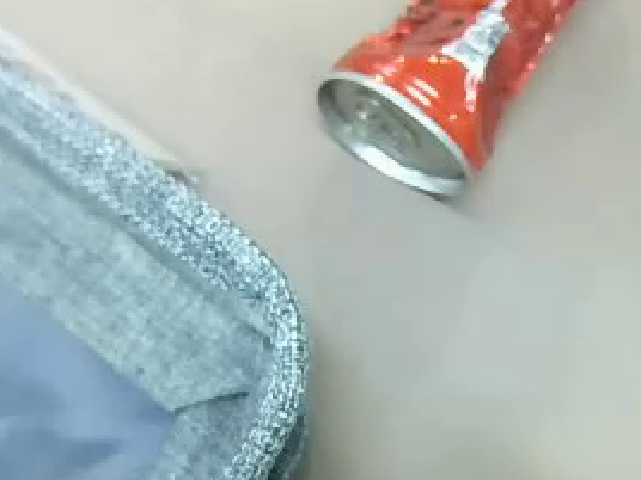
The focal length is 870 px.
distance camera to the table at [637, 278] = 27 centimetres
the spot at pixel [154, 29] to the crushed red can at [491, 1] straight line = 11 centimetres
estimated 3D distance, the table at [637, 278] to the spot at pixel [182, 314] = 14 centimetres
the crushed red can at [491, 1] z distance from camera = 24 centimetres
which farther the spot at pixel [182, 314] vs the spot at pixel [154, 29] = the spot at pixel [154, 29]
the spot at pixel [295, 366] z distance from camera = 16 centimetres
